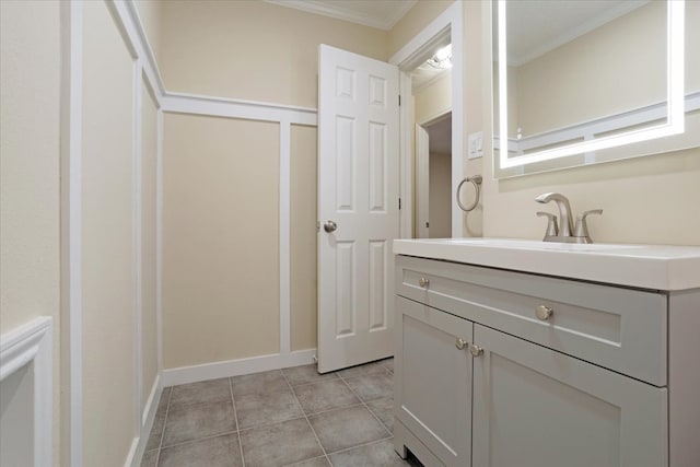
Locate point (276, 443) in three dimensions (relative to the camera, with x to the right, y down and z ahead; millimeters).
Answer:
(-315, 897, 1443)

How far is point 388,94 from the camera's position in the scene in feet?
7.73

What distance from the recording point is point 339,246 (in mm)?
2184

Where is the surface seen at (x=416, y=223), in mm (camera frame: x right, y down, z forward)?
(593, -88, 3029)

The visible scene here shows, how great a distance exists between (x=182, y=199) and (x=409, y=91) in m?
1.71

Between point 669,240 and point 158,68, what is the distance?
2274 mm

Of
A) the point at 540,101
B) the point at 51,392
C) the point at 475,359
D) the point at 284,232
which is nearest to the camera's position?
the point at 51,392

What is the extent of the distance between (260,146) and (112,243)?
4.27 ft

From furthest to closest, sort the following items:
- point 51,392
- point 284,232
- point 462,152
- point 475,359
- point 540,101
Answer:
point 284,232 > point 462,152 > point 540,101 > point 475,359 > point 51,392

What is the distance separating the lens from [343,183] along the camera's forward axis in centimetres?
219

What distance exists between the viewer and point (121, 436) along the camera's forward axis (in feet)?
3.60

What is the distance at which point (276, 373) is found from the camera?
7.04 feet

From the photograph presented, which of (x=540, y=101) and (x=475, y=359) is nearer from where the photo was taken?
(x=475, y=359)

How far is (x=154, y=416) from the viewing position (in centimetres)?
164

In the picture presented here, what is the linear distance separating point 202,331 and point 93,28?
1.66 meters

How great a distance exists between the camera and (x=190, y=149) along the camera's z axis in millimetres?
2023

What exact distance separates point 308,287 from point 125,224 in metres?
1.30

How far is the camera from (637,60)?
1.06m

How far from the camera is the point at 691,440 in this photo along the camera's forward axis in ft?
1.93

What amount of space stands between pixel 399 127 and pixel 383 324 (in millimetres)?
1393

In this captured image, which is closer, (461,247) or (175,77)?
(461,247)

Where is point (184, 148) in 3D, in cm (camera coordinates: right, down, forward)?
(-99, -51, 201)

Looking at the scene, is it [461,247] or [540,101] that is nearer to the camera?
[461,247]
